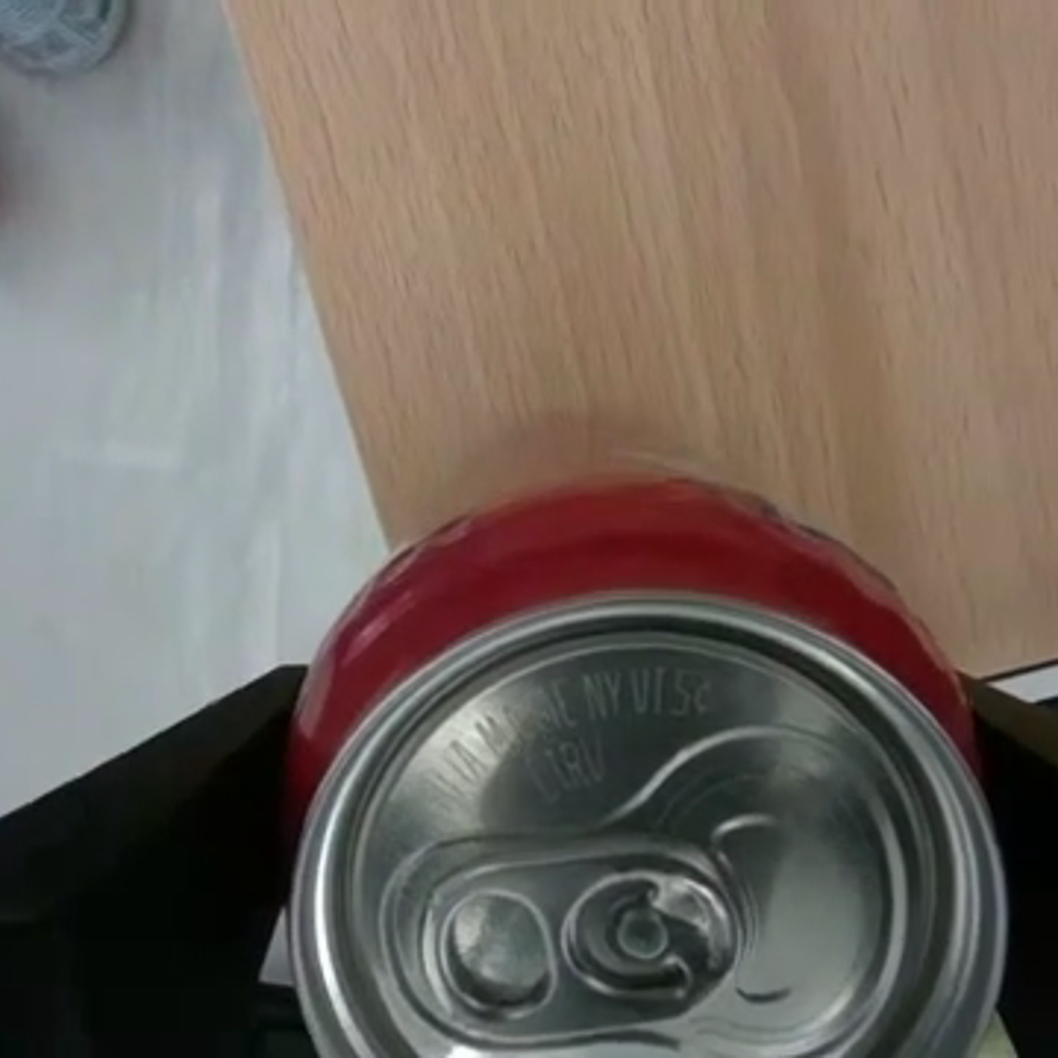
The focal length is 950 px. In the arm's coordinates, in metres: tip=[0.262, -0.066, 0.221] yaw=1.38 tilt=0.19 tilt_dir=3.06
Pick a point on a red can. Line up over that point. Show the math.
Red can: pixel (645, 780)
Going straight down, the gripper lands at: (595, 704)
Gap right in the picture ≈ 0.001 m
Gap up in the picture ≈ 0.006 m (measured parallel to the ground, though from here the point appears below the landing spot)
Picture right, in the arm's axes = (cos(yaw), sin(yaw)) = (cos(1.38), sin(1.38)) = (0.190, 0.982)
Picture up, in the arm's axes = (-sin(yaw), cos(yaw)) = (-0.982, 0.190)
Move = gap right * picture right + gap up * picture up = 0.001 * (0.190, 0.982) + 0.006 * (-0.982, 0.190) = (-0.006, 0.002) m
Goal = tip + move = (0.262, -0.066) + (-0.006, 0.002) = (0.256, -0.064) m
Distance to move = sqrt((-0.006)^2 + 0.002^2) = 0.006 m
Lined up to begin with (within 0.02 m)? 0.006 < 0.02, so yes
